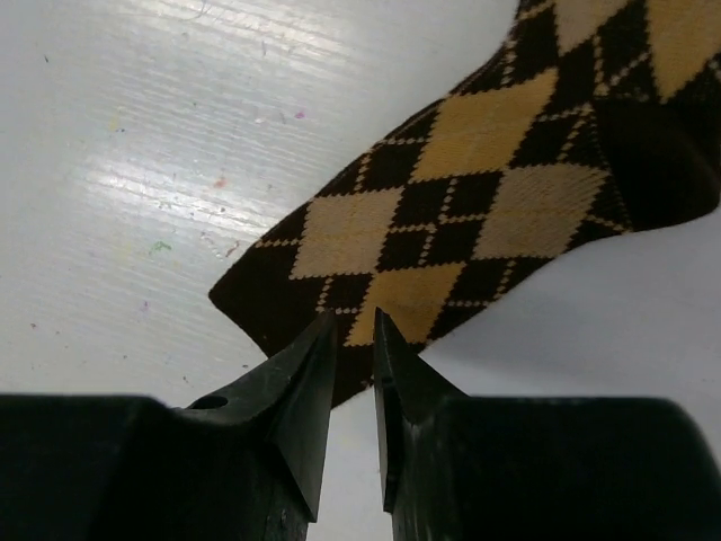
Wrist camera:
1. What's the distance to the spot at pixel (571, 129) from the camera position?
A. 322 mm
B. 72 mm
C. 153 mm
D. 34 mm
C. 153 mm
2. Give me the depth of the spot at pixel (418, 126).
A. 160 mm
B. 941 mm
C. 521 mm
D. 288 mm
A. 160 mm
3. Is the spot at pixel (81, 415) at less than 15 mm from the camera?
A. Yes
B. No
B. No
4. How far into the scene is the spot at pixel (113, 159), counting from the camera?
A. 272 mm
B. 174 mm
B. 174 mm
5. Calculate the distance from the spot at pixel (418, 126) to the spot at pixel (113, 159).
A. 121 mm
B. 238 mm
A. 121 mm
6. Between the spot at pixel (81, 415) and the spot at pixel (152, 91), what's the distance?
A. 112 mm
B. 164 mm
B. 164 mm
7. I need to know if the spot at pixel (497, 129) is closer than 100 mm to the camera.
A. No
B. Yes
A. No
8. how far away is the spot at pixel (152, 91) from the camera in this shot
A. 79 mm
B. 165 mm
B. 165 mm
